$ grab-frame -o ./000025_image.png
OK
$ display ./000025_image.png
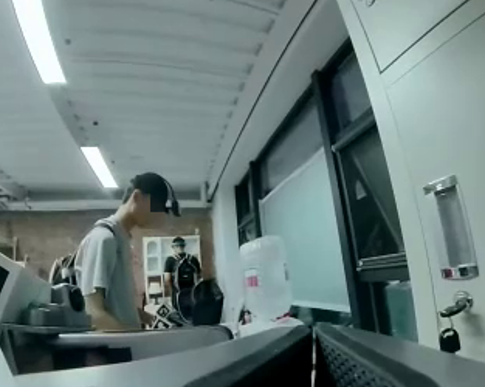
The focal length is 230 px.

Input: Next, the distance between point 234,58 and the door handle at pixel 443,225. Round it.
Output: 214 cm
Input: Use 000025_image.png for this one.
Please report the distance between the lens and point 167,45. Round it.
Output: 179 cm
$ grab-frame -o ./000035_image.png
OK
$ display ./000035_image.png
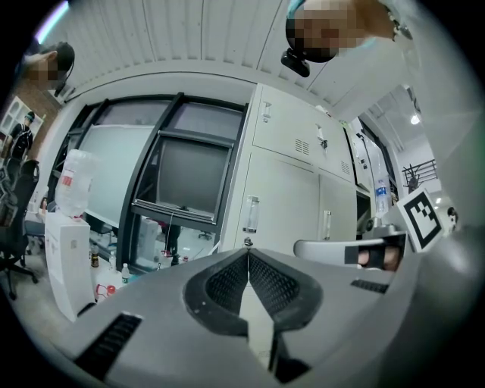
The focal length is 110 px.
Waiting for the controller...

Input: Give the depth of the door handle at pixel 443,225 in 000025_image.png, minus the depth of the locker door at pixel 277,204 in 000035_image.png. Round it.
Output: -17 cm
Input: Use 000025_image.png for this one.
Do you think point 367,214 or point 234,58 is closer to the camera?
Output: point 367,214
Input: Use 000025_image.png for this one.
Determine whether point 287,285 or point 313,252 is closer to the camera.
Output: point 287,285
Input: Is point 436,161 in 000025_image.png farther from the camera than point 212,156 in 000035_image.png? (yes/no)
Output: no
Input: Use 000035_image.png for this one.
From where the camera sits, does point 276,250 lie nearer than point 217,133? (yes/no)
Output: yes
